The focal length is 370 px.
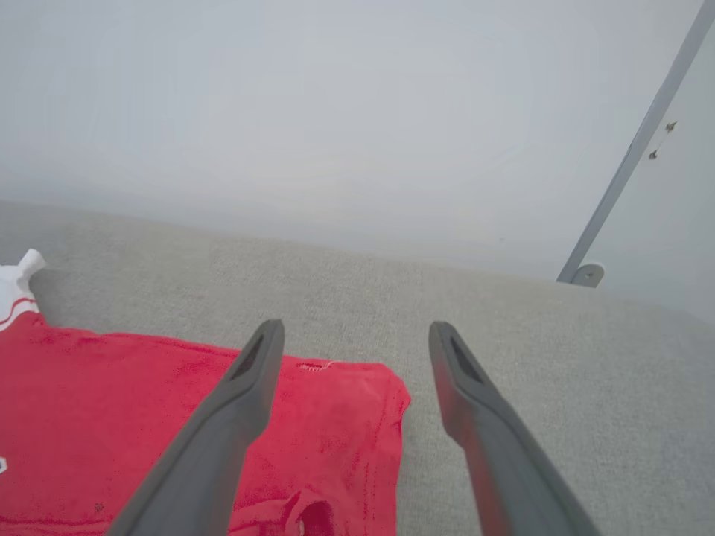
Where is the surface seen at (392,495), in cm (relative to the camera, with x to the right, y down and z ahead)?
(1.9, 12.2, 19.7)

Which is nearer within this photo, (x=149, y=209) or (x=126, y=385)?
(x=126, y=385)

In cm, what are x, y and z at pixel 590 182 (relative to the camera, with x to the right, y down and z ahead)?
(30.0, -11.0, 47.5)

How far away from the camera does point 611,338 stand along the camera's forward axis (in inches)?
12.39

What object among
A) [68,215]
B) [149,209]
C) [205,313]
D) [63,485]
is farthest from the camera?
[149,209]

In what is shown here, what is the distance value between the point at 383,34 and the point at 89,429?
17.41 inches

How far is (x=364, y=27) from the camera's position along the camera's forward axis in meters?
0.399

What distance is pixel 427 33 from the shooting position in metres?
0.398

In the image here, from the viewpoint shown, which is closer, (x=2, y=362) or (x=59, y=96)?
(x=2, y=362)

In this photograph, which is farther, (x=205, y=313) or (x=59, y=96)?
(x=59, y=96)

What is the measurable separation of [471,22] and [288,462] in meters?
0.442

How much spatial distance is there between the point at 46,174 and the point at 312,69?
45.6 centimetres

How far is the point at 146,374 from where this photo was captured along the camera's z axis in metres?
0.241

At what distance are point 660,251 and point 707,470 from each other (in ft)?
1.464

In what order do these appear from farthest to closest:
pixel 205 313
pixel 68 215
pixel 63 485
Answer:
pixel 68 215 → pixel 205 313 → pixel 63 485

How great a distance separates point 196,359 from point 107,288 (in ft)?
0.406

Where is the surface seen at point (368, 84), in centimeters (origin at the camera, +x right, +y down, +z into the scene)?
(1.3, -21.6, 43.3)

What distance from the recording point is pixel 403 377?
0.841 feet

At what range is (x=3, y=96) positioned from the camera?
0.491 meters

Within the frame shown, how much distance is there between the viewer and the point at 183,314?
289mm

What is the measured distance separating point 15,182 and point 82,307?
460 mm

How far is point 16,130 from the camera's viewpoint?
518 mm

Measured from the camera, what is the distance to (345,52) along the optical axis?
41.6 cm
